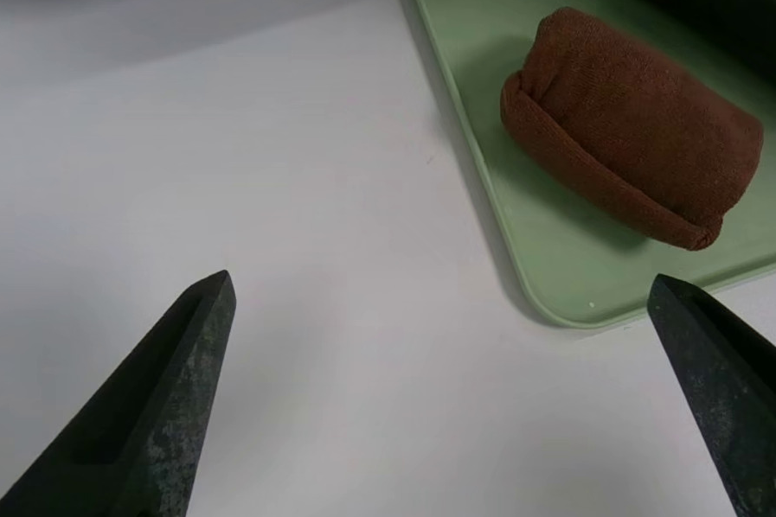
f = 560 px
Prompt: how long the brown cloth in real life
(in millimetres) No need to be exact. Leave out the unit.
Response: 112

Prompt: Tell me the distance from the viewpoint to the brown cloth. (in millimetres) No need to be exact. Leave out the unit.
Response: 248

